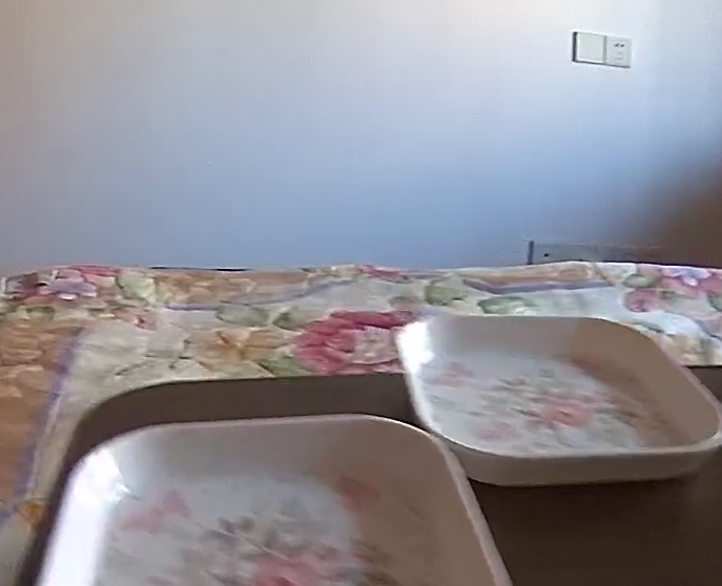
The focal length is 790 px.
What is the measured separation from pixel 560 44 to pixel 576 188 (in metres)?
0.402

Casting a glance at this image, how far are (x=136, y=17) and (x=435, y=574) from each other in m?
1.900

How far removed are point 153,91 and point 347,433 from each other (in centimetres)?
180.0

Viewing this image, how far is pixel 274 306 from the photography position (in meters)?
1.236

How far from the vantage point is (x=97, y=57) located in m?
1.889

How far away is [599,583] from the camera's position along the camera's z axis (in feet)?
0.834

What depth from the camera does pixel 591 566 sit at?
262mm

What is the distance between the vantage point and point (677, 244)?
2.177 m

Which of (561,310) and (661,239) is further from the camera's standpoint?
(661,239)

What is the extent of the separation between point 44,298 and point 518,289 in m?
0.778

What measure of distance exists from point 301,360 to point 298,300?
0.233m

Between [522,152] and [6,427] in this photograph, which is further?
[522,152]

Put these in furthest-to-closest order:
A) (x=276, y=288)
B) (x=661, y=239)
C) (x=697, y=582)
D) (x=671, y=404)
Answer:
(x=661, y=239) > (x=276, y=288) > (x=671, y=404) > (x=697, y=582)

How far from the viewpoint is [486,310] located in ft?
4.112

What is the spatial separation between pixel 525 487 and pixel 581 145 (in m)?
1.903

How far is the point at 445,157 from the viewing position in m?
2.057

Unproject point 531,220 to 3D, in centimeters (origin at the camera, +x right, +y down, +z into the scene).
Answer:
(46.5, -21.1, 212.7)

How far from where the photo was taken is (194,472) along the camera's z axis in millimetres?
303

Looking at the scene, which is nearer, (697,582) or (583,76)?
(697,582)

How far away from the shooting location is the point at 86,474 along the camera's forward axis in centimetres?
27.7

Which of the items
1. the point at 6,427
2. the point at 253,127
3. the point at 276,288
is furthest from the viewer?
the point at 253,127

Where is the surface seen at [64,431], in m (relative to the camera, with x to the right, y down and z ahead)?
(-0.330, 0.146, 0.821)

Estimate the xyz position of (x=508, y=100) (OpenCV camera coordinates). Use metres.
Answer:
(0.387, -0.522, 2.022)
